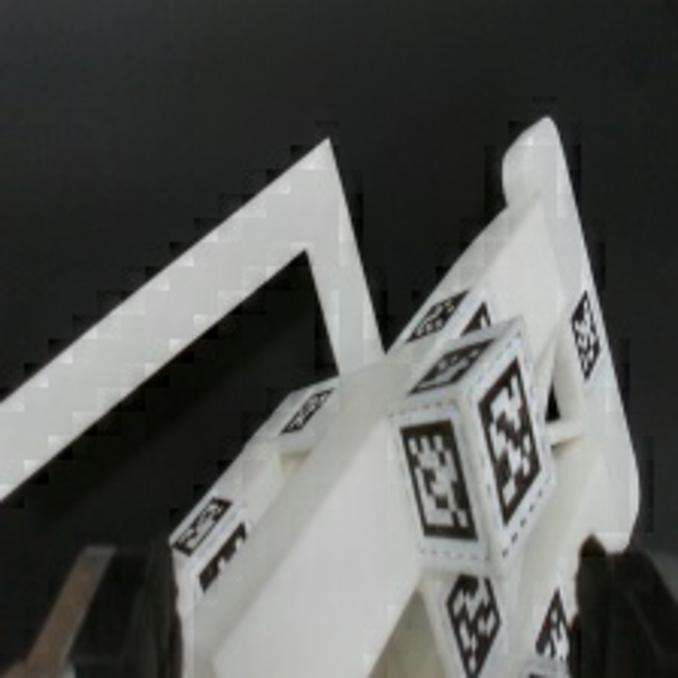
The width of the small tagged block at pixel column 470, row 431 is 40 mm.
